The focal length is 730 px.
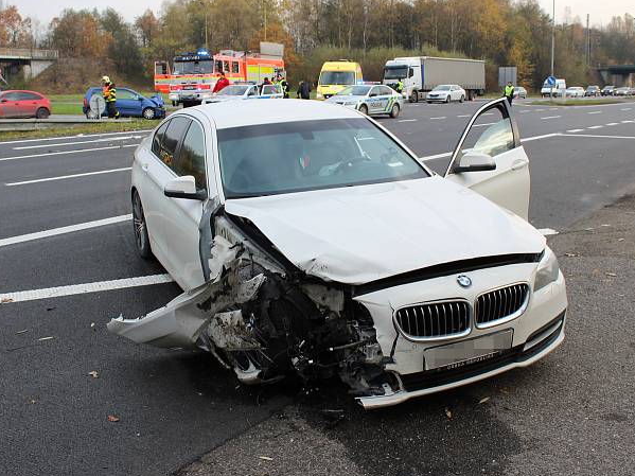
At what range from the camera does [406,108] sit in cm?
4265

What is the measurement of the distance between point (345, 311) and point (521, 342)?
96 cm

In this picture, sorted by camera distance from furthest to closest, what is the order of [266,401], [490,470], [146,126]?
[146,126], [266,401], [490,470]

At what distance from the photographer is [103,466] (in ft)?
11.0

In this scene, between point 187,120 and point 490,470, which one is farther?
point 187,120

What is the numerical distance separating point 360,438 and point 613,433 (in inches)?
48.6

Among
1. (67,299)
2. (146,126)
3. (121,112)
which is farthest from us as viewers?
(121,112)

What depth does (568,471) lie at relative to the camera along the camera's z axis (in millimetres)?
3237

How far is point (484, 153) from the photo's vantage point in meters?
6.44

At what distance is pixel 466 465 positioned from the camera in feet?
10.8

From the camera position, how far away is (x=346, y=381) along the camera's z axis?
369 cm

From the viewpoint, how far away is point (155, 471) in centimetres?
332

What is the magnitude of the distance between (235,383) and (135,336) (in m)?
0.68

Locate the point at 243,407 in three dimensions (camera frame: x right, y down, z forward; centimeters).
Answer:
(-40, 91, 393)

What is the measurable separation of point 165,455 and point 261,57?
43.9m

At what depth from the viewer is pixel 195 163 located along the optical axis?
5309 mm

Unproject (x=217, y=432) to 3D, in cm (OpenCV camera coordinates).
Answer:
(-50, 97, 367)

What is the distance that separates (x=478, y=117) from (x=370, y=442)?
11.7ft

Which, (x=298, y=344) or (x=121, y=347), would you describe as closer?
(x=298, y=344)

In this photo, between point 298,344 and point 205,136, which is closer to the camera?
point 298,344

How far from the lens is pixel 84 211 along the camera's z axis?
32.1 feet

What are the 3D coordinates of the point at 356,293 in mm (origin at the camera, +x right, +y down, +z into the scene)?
(192, 270, 3581)

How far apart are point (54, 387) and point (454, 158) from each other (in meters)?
3.41
